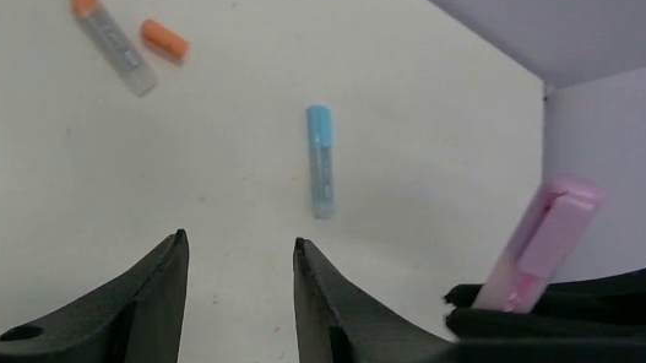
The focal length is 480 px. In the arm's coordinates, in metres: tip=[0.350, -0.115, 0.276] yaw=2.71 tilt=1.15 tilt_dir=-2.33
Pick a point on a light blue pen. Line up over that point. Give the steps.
Light blue pen: pixel (320, 160)
Spot straight below the gripper: (51, 255)
Offset right in the image ≈ 0.250 m
Offset up in the image ≈ 0.104 m
Image right, in the arm's axes = (cos(yaw), sin(yaw)) = (cos(2.71), sin(2.71)) = (-0.908, 0.418)
Image up, in the arm's axes = (-sin(yaw), cos(yaw)) = (-0.418, -0.908)
Move = offset right * image right + offset up * image up = 0.250 * (-0.908, 0.418) + 0.104 * (-0.418, -0.908) = (-0.270, 0.010) m
Target = tip + move = (0.350, -0.115) + (-0.270, 0.010) = (0.080, -0.105) m
Distance to move = sqrt((-0.270)^2 + 0.010^2) = 0.270 m
Lined up before moving (within 0.02 m)? 0.270 >= 0.02, so no
